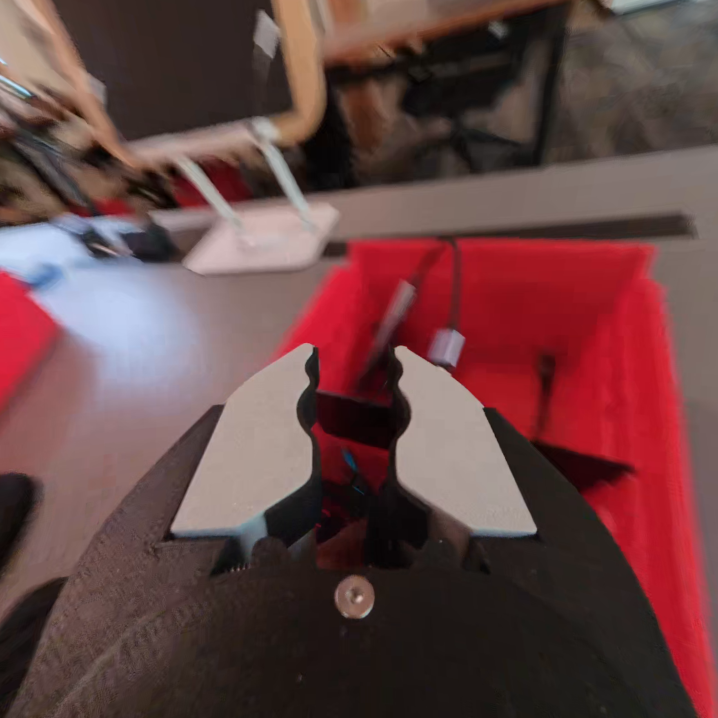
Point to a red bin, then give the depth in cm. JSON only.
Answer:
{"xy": [599, 317], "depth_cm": 25.1}

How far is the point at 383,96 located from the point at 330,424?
402.3 centimetres

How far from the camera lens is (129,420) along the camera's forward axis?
35.9 cm

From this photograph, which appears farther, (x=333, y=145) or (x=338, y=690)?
(x=333, y=145)

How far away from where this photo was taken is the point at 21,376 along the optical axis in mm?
459

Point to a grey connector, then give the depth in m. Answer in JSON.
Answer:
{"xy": [446, 347], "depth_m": 0.192}

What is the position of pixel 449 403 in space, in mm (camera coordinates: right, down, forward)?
(26, 13, 95)

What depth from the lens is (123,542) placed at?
5.9 centimetres

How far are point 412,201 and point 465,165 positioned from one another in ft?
5.914

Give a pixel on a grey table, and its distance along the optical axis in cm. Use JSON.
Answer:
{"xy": [132, 359], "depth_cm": 42.9}

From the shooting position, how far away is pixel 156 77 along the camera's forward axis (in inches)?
15.21

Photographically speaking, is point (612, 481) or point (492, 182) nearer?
point (612, 481)

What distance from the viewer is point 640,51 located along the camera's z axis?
8.308 ft

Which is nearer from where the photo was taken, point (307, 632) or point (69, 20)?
point (307, 632)

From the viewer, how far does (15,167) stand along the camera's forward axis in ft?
10.398

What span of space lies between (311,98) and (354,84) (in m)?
1.408

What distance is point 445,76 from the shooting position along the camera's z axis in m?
1.434

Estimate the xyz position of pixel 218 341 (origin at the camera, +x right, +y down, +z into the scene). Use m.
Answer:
(-0.177, -0.021, 0.412)

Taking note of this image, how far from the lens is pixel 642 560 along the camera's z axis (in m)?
0.136

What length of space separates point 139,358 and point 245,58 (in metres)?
0.362
